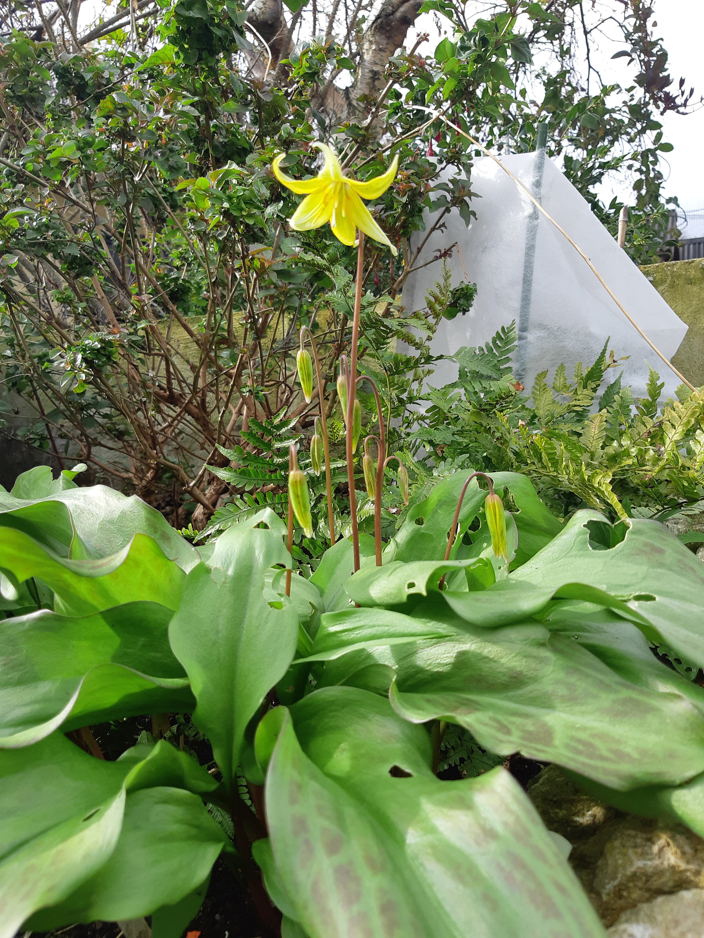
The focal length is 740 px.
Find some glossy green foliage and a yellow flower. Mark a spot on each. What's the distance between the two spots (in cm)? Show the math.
Glossy green foliage: at (234, 634), depth ~ 30.8 cm
Yellow flower: at (337, 200), depth ~ 33.7 cm
Difference in the image plane ~ 19.6 cm
Depth difference = 33.7 - 30.8 = 2.9 cm
Total distance = sqrt(difference in the image plane**2 + depth difference**2) = sqrt(19.6**2 + 2.9**2) = 19.8 cm
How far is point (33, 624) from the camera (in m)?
0.299
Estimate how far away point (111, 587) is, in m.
0.319
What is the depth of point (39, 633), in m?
0.300
